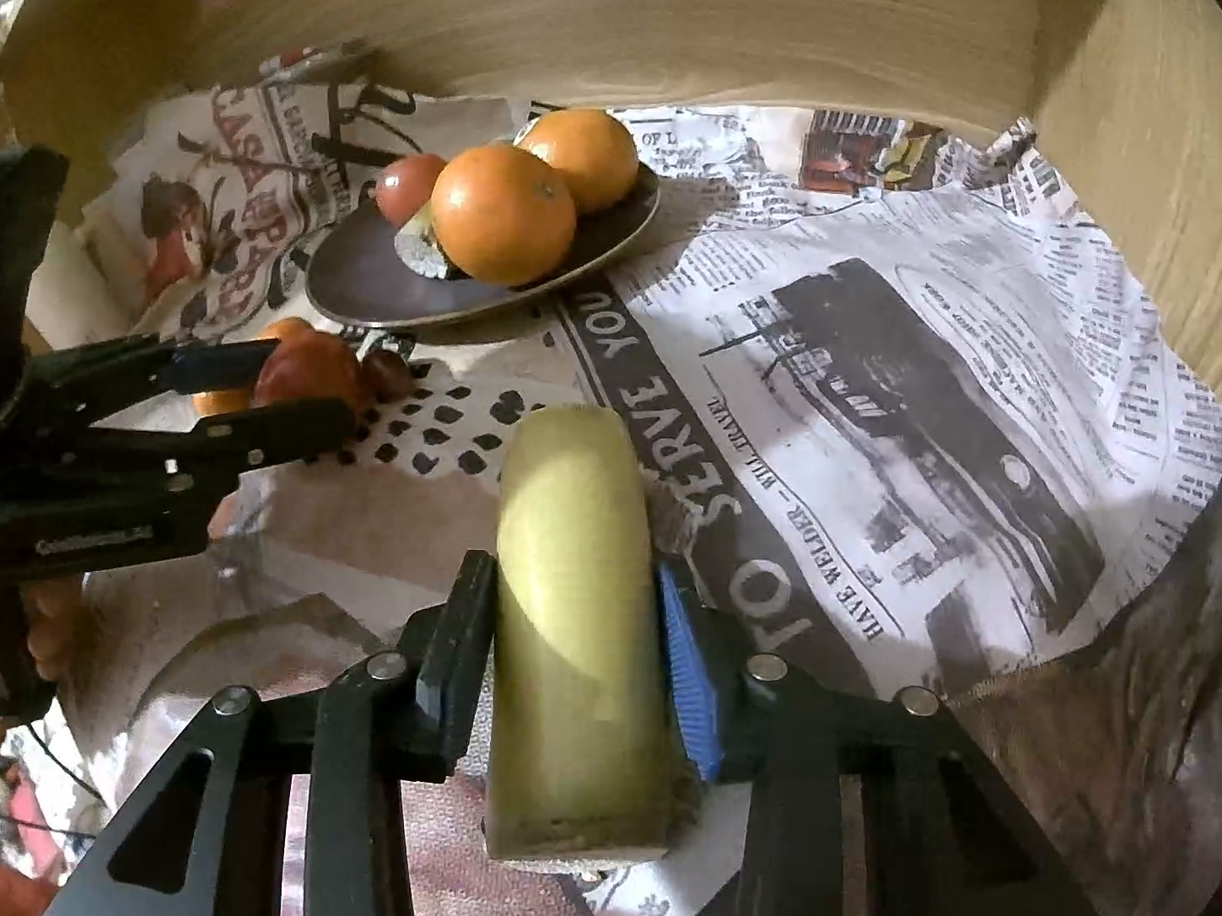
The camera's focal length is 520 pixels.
(1) open gripper how much for the yellow-green cut stalk (cm)?
Solution: About 3.3 centimetres, judging by the image.
(2) please estimate depth for the yellow-green cut stalk
[cm]
Solution: Close to 9.3 centimetres.
